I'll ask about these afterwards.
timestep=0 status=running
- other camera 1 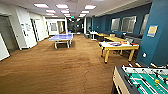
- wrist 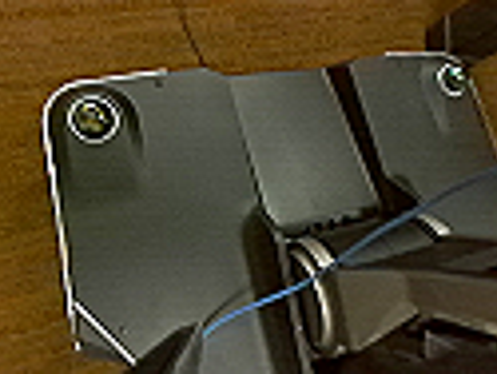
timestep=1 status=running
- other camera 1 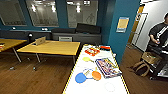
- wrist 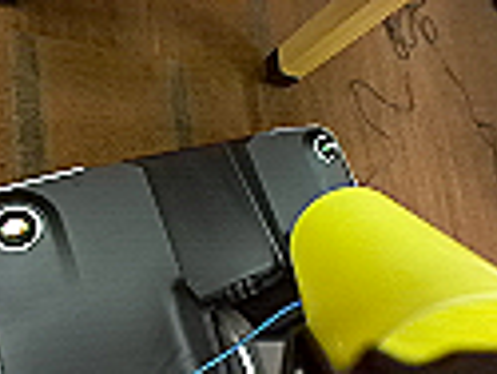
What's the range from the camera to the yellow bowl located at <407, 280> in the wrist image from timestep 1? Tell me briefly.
Close to 111 millimeters.

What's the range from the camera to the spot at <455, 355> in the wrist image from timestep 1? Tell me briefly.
The depth is 92 millimeters.

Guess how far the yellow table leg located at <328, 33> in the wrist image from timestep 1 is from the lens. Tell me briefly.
About 854 millimeters.

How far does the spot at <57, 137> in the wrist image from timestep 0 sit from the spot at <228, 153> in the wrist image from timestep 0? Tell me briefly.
They're about 193 millimeters apart.

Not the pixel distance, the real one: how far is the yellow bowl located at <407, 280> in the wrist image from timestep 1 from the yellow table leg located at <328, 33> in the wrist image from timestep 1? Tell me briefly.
About 852 millimeters.

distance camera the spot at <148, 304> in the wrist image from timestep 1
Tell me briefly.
Looks like 487 millimeters.

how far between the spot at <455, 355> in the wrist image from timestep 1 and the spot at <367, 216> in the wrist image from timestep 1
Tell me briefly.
61 millimeters

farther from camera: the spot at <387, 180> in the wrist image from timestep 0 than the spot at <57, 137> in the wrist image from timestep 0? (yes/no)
yes

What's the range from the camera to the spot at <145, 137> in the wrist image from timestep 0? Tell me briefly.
It's 430 millimeters away.

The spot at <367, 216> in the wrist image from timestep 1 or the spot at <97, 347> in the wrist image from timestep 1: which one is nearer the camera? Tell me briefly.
The spot at <367, 216> in the wrist image from timestep 1, I think.

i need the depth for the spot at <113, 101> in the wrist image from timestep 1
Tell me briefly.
I'd estimate 807 millimeters.

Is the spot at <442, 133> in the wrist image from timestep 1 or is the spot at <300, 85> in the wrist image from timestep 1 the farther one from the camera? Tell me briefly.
The spot at <442, 133> in the wrist image from timestep 1.

